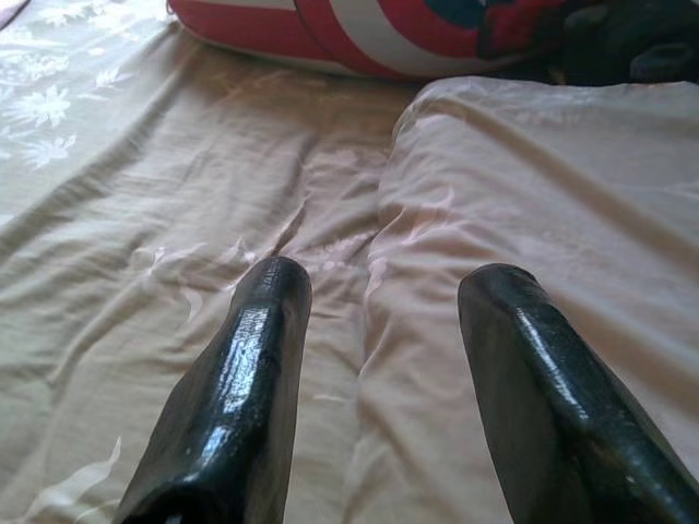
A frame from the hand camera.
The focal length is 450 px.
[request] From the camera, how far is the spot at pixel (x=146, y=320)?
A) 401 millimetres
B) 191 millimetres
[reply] A)
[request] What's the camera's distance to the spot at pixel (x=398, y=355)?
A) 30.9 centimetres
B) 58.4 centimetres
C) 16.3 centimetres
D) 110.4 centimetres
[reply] A)
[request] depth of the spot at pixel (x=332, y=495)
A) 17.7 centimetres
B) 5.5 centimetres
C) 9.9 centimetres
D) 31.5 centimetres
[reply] D)
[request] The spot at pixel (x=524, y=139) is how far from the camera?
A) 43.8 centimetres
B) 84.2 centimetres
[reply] A)
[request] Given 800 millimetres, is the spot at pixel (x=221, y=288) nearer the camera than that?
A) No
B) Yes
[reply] B)
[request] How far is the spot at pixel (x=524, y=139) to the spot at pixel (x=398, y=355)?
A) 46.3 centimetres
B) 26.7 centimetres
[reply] B)
